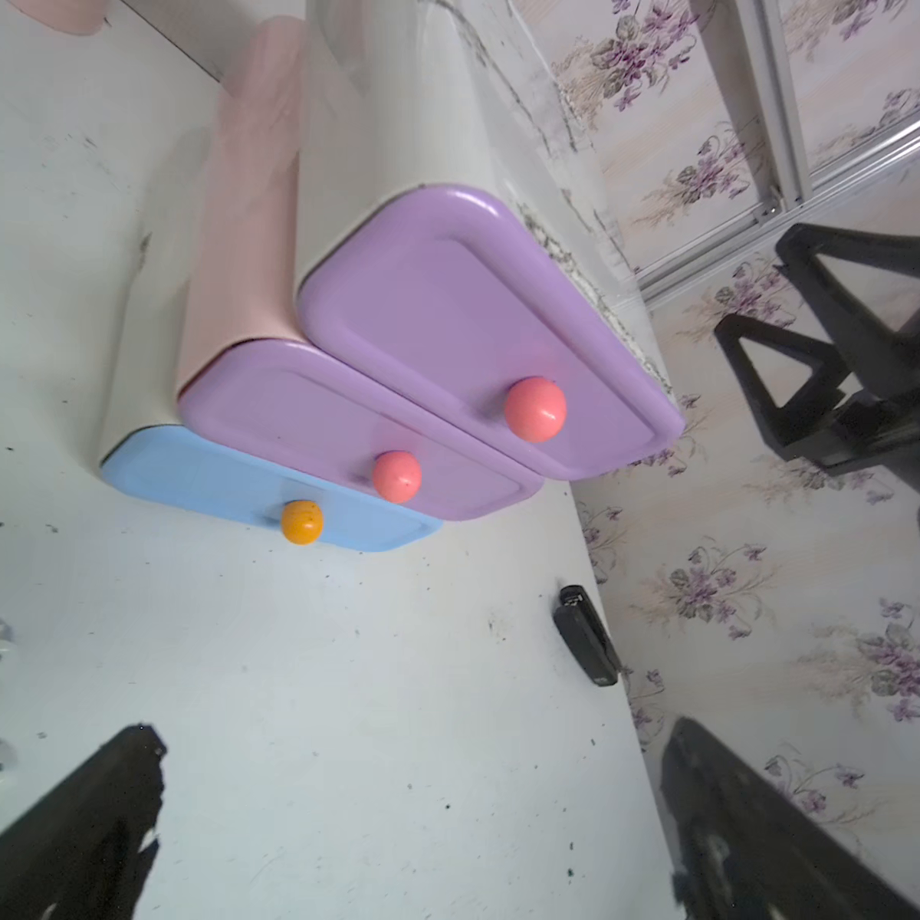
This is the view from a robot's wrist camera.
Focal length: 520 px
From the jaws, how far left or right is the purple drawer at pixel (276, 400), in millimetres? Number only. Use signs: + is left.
52
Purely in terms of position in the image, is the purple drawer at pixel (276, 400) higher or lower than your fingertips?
Higher.
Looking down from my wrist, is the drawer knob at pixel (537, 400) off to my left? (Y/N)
N.
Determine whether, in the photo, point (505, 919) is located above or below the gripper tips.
Below.
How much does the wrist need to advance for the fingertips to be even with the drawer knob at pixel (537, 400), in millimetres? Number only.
118
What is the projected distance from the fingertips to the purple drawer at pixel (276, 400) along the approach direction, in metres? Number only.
0.122
